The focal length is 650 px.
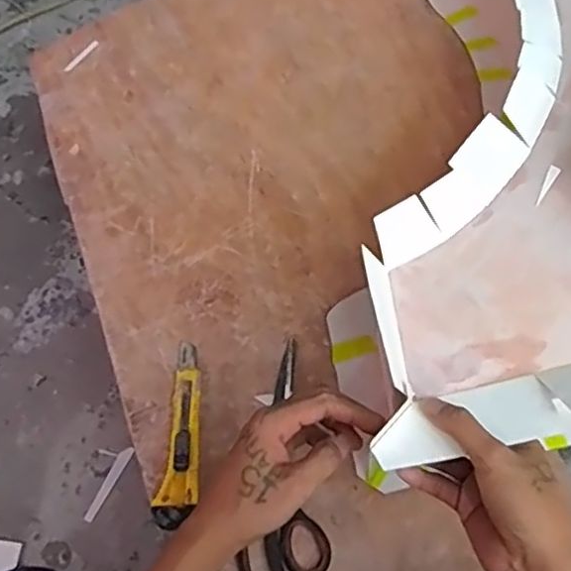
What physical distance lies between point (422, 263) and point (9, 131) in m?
0.874

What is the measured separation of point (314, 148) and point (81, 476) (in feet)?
1.677

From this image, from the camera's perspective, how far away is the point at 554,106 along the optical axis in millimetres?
584

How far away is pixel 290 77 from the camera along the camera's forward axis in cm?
79.6

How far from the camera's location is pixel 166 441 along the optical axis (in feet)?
2.048

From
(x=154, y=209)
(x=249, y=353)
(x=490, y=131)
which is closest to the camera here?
(x=490, y=131)

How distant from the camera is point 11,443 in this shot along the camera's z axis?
0.892 meters

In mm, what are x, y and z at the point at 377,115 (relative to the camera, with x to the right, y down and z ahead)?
(110, -203, 763)

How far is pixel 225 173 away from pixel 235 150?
0.109 feet

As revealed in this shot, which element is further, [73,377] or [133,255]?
[73,377]

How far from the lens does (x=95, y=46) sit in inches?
33.78

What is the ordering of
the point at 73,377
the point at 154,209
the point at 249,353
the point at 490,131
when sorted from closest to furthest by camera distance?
the point at 490,131 < the point at 249,353 < the point at 154,209 < the point at 73,377

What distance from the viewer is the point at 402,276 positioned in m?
0.526

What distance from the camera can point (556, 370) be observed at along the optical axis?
1.566 feet

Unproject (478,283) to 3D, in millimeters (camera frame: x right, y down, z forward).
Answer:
(155, -3, 514)

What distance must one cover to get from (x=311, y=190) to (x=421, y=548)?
1.257ft

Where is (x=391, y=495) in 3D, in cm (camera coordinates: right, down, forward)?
(9.5, 18.4, 58.3)

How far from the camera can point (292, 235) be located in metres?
0.710

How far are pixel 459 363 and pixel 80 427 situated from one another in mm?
587

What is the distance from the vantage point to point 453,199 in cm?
52.9

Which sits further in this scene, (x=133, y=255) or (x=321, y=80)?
(x=321, y=80)

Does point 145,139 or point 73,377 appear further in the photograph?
point 73,377

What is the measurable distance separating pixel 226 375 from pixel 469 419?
0.918 ft
